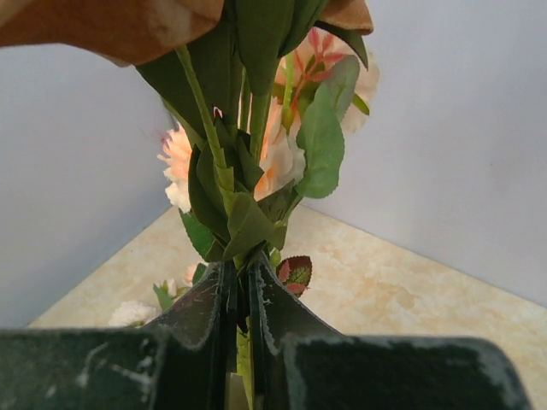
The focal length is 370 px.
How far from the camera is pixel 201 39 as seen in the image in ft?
0.28

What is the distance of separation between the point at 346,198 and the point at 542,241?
0.847 feet

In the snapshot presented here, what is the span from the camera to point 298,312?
0.09 metres

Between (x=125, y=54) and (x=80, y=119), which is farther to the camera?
(x=80, y=119)

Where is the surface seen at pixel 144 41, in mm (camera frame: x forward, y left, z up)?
(76, 27, 34)

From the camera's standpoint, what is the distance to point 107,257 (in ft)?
2.19

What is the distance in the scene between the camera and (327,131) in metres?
0.16

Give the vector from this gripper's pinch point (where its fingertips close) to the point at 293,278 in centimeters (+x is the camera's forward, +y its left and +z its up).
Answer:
(4.8, -2.3, -1.7)

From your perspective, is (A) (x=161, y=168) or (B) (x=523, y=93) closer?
(B) (x=523, y=93)

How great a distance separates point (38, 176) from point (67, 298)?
0.21 meters

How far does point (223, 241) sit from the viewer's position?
0.388 feet

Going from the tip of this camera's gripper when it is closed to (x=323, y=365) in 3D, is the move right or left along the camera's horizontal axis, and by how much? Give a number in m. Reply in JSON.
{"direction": "right", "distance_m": 0.017}

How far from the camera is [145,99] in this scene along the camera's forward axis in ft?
2.24

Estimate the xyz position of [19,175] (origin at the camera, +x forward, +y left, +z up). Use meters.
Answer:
(0.553, 0.398, 0.046)

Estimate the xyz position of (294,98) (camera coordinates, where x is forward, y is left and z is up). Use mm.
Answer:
(176, -10, 50)

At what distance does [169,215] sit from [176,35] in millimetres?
673

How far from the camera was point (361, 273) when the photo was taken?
0.56 m

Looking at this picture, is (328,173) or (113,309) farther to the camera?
(113,309)

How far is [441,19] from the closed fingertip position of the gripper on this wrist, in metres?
0.33

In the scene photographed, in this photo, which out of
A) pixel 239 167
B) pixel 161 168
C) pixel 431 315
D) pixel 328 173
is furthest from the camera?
pixel 161 168

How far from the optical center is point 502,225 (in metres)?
0.45

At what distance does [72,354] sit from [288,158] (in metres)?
0.14

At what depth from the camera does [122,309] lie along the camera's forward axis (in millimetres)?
494

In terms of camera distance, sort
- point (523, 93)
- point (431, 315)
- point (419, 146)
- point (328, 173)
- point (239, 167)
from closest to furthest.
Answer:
point (239, 167), point (328, 173), point (523, 93), point (419, 146), point (431, 315)

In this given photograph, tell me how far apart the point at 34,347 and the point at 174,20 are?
2.67 inches

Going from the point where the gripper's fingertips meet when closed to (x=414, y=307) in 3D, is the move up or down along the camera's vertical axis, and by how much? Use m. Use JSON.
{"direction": "down", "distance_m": 0.117}

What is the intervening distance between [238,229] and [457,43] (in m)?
0.35
